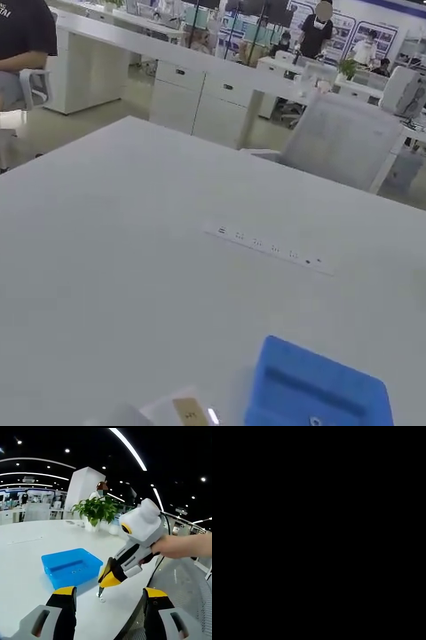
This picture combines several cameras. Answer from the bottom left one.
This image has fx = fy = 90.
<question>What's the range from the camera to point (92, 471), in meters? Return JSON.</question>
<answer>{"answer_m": 2.881}</answer>
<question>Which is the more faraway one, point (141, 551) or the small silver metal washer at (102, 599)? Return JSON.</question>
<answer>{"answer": "small silver metal washer at (102, 599)"}</answer>
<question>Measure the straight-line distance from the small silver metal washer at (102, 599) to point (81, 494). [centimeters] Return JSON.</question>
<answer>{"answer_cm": 326.2}</answer>
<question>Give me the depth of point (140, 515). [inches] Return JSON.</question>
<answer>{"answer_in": 6.0}</answer>
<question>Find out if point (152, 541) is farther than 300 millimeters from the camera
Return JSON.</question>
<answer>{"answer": false}</answer>
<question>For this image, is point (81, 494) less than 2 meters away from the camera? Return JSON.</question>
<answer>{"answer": false}</answer>
